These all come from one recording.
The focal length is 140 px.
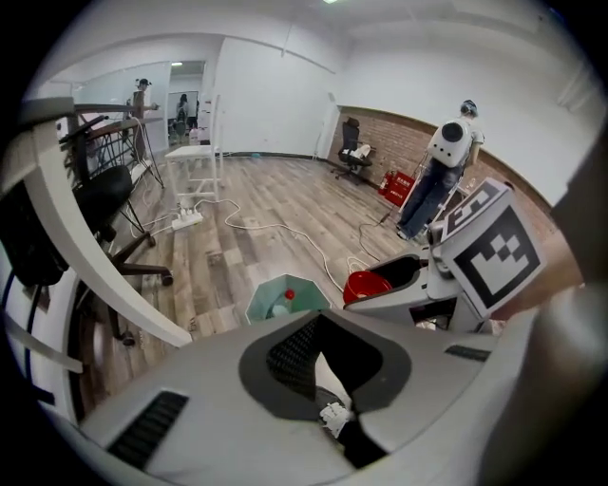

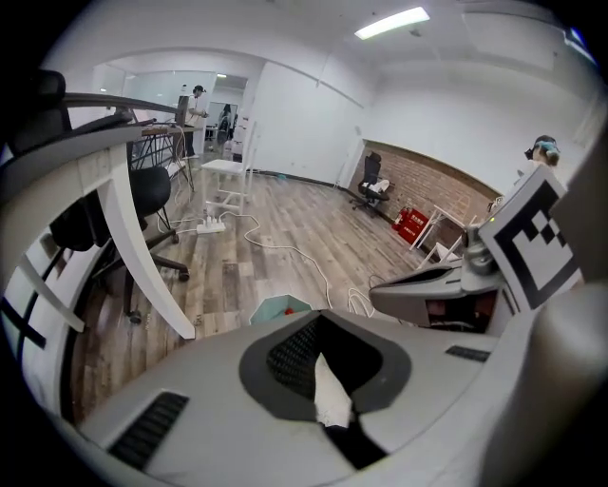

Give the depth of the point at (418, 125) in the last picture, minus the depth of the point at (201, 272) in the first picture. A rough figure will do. 1.2m
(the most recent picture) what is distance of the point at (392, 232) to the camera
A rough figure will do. ~2.3m
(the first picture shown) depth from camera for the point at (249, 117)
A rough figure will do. ~1.9m
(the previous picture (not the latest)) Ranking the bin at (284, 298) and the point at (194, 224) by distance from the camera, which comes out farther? the point at (194, 224)
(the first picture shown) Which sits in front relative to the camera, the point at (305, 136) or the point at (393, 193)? the point at (393, 193)
